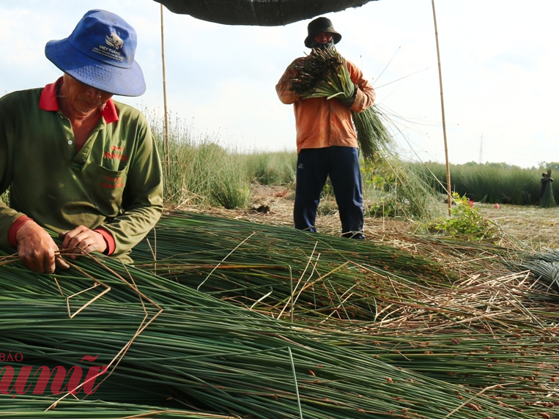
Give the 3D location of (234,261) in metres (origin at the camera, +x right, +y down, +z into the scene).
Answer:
(-0.22, 0.25, 2.47)

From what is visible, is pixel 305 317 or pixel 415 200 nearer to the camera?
pixel 305 317

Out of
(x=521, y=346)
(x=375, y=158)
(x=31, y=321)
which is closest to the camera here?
(x=31, y=321)

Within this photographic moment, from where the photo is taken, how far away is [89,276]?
1593 millimetres

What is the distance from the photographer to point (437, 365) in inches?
63.3

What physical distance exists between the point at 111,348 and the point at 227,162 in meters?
5.87

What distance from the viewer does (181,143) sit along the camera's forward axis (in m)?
6.66

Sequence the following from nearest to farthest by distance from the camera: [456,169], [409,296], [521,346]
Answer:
[521,346]
[409,296]
[456,169]

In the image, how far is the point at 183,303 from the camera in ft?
5.33

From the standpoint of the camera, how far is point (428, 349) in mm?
1636

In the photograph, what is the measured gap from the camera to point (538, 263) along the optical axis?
3316 millimetres

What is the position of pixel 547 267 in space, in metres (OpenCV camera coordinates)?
(1.65, 0.36, 3.16)

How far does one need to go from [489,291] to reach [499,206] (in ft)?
22.9

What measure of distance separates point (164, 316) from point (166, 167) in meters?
4.28

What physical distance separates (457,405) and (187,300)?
844mm

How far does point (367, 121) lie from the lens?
4.80m

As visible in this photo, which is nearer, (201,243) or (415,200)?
(201,243)

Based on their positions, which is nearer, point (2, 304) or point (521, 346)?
point (2, 304)

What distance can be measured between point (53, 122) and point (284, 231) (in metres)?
1.44

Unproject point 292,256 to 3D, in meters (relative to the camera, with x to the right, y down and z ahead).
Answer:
(0.06, 0.23, 2.52)

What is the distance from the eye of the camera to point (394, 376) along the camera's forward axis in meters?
1.42

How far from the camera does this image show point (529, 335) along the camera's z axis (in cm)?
201

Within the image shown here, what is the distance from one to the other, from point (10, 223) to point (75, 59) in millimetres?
573
